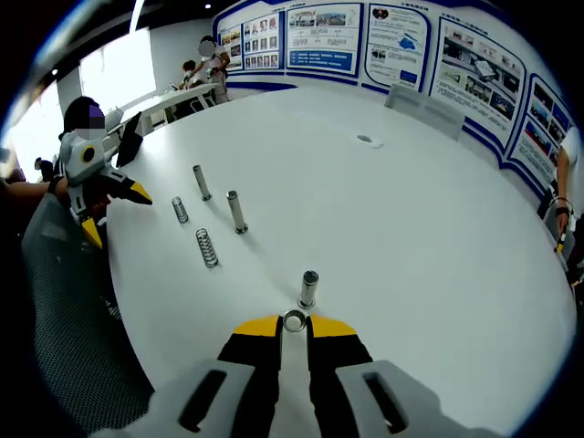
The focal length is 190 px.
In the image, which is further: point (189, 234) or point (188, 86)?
point (188, 86)

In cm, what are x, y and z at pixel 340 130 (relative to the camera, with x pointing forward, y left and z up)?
(47.1, -12.5, 26.1)

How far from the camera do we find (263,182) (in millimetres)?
304

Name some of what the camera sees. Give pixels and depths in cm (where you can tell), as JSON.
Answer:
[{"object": "spring", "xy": [292, 319]}, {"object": "pin", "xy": [309, 288], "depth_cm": 14.0}]

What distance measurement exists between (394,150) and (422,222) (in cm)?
25.1

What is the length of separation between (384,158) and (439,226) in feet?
0.66

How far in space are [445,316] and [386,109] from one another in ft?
3.00

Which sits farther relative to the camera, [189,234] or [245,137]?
[245,137]

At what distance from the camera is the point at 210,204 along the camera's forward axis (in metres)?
0.27

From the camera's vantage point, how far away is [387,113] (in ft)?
2.22

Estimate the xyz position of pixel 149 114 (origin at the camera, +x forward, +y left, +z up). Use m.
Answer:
(1.303, 1.497, 1.140)

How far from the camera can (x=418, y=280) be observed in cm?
19.1

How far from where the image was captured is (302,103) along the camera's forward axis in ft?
2.18

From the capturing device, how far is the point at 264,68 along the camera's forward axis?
7.887 feet

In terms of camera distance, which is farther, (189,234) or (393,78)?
(393,78)

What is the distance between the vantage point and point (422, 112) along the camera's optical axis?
2.186 ft

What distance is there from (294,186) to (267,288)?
0.17m

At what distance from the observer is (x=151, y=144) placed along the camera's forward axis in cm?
46.9
